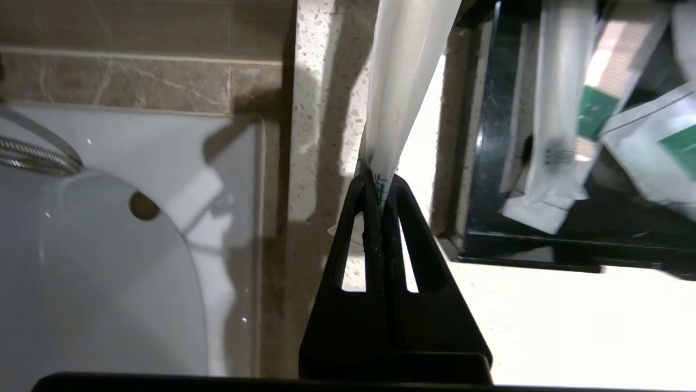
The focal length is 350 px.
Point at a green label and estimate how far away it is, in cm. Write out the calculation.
Position in the image: (598, 104)
Opposite edges: (583, 136), (602, 92)
Apparent size = sqrt((602 - 583)^2 + (136 - 92)^2) = 48 px
Real size: about 2.8 cm
Depth = focal length * real size / apparent size = 350 * 2.8 / 48 = 20.4 cm
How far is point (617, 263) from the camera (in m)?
0.220
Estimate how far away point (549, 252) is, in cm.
22.2
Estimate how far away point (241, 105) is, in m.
0.484
